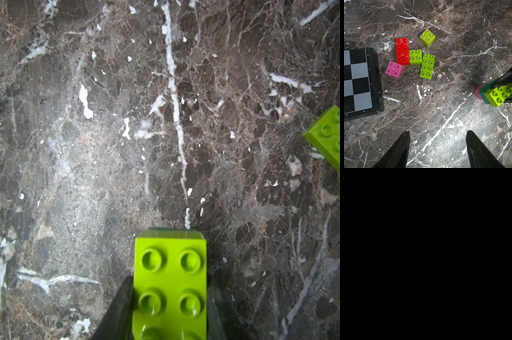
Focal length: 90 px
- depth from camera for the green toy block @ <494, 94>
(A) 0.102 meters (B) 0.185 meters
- B
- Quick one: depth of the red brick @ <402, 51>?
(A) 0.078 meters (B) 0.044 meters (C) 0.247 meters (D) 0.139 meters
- C
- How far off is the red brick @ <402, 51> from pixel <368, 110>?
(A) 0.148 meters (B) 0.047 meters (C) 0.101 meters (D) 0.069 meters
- A
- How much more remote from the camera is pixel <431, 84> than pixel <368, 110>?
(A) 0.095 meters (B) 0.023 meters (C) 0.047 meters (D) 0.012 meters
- C
